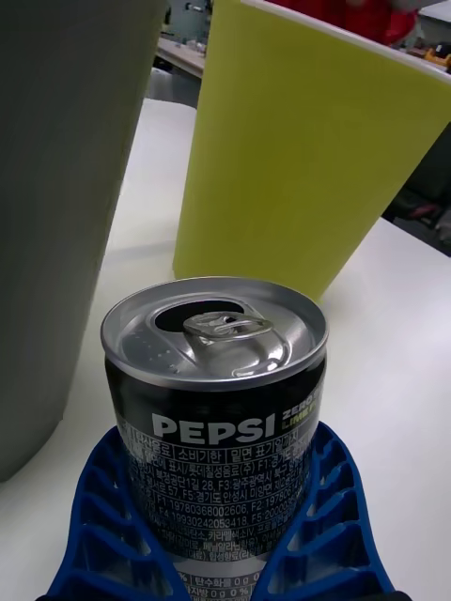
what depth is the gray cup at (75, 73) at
Estimated at 0.086 metres.

